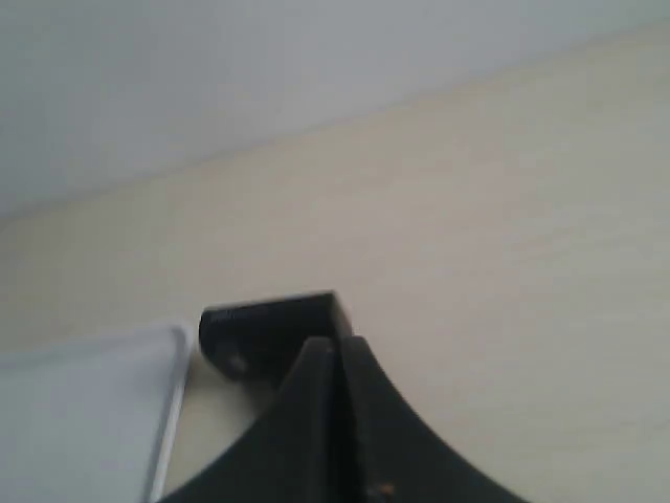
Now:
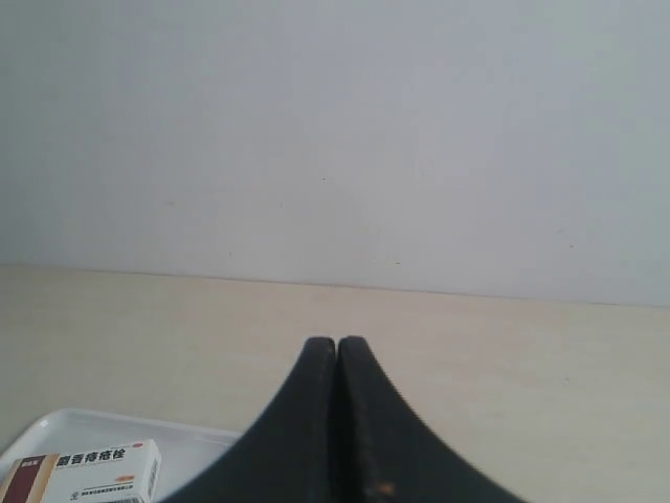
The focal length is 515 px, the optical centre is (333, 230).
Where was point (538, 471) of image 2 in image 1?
[473, 243]
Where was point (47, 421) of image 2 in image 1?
out of view
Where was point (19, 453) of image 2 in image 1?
out of view
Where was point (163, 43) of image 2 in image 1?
out of view
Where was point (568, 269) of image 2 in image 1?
[462, 30]
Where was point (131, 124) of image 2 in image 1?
out of view
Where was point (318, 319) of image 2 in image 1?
[217, 183]
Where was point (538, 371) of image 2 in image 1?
[455, 148]
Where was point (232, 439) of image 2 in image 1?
[155, 334]
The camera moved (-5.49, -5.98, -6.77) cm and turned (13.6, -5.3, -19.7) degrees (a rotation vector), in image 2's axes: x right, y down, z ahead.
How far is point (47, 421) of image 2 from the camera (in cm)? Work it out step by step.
In image 1: out of view, so can't triangulate
Depth by eye ≈ 54.1 cm
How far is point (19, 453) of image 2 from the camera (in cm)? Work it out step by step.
In image 1: out of view, so can't triangulate
Depth by eye ≈ 51.1 cm
